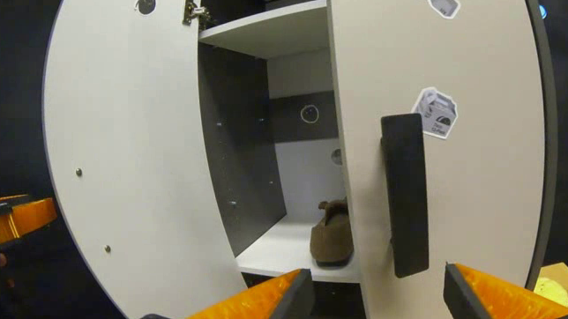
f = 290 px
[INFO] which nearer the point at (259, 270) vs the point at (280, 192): the point at (259, 270)
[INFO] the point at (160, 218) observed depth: 33.7 cm
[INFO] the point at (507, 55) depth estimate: 22.6 cm
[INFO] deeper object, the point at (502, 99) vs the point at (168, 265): the point at (168, 265)
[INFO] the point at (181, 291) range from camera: 33.9 cm
